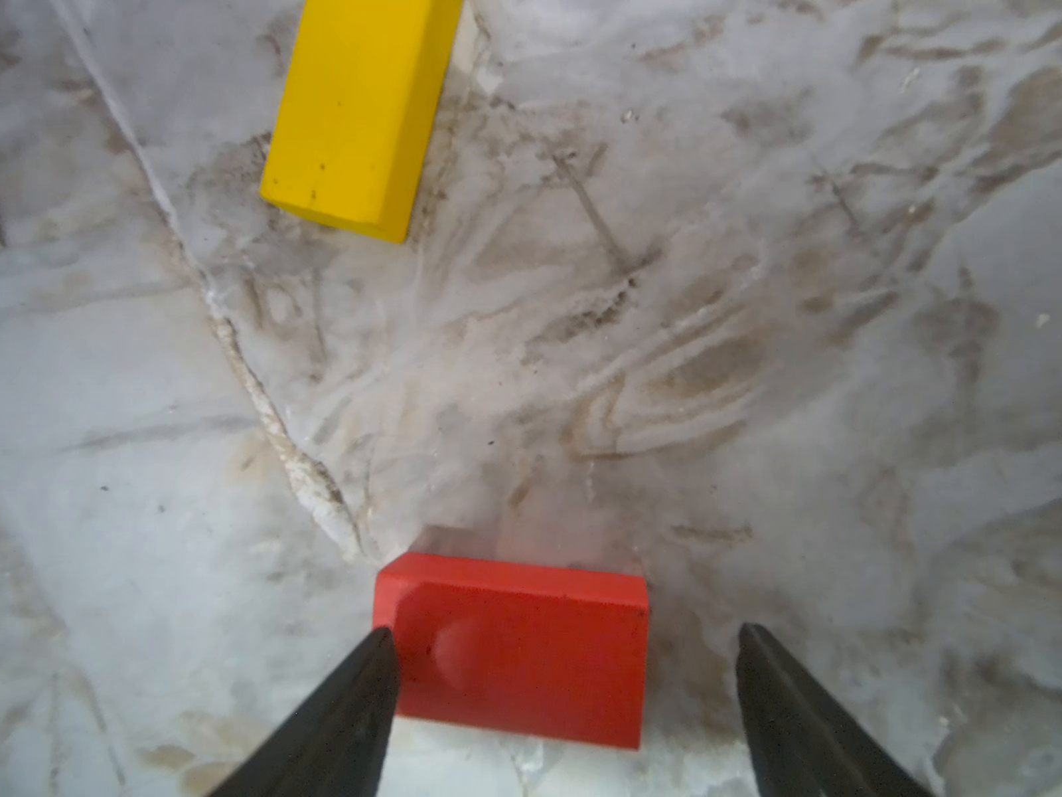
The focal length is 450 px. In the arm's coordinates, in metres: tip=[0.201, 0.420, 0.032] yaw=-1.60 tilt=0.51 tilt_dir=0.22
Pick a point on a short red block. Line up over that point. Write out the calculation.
Short red block: at (521, 663)
Going straight down, the gripper lands at: (572, 651)
Offset right in the image ≈ -0.010 m
Offset up in the image ≈ -0.001 m
Image right, in the arm's axes = (cos(yaw), sin(yaw)) = (cos(-1.60), sin(-1.60)) = (-0.029, -1.000)
Image up, in the arm's axes = (-sin(yaw), cos(yaw)) = (1.000, -0.029)
Move = offset right · image right + offset up · image up = -0.010 · (-0.029, -1.000) + (-0.001) · (1.000, -0.029) = (-0.001, 0.010) m
New position = tip + move = (0.201, 0.420) + (-0.001, 0.010) = (0.200, 0.430) m
Length of the move = √((-0.001)² + 0.010²) = 0.010 m
Lined up to begin with (within 0.02 m)? 0.010 < 0.02, so yes
